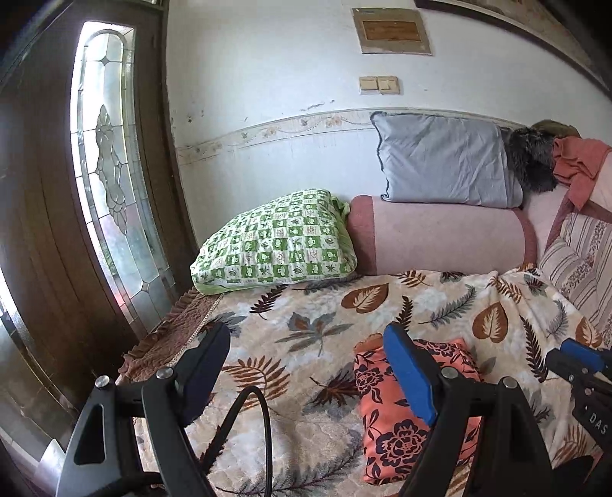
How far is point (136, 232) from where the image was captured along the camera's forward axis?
0.836 meters

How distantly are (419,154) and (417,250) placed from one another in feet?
1.205

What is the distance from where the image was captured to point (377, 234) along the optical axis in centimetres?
75.5

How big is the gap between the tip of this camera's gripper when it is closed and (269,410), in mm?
296

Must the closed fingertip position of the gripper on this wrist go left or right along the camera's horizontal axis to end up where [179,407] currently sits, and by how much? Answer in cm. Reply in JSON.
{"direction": "left", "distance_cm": 4.1}

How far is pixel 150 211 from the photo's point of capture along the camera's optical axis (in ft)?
2.941

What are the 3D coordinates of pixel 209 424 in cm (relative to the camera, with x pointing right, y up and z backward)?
(-16.9, -28.4, -31.7)

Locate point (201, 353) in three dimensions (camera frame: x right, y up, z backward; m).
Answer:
(-0.043, -0.037, -0.085)

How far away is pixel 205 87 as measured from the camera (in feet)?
2.882

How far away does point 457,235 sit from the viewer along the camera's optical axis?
679 millimetres

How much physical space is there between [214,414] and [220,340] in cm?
35.6

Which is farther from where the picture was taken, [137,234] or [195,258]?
[195,258]

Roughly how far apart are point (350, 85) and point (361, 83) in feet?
0.158

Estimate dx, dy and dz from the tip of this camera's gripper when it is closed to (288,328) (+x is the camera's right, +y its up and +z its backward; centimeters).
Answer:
(-4.0, -12.4, -42.4)

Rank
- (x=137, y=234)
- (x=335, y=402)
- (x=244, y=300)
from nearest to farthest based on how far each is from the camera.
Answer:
(x=335, y=402) → (x=244, y=300) → (x=137, y=234)

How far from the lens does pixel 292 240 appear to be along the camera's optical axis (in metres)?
0.680

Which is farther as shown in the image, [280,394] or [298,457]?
[280,394]

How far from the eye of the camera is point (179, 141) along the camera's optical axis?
102.1 centimetres

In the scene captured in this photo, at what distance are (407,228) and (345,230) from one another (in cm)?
21.6

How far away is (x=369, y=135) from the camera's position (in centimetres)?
84.9

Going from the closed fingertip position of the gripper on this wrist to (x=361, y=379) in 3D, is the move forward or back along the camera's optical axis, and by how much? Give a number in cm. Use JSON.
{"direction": "forward", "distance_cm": 22.9}

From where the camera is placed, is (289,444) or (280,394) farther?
(280,394)

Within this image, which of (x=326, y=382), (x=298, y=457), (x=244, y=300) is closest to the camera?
(x=298, y=457)

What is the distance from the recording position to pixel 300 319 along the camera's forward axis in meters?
0.581

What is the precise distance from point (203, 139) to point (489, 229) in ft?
4.427

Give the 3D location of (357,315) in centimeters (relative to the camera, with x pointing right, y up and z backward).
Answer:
(13.3, -13.1, -57.7)

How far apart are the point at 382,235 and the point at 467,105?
2.478ft
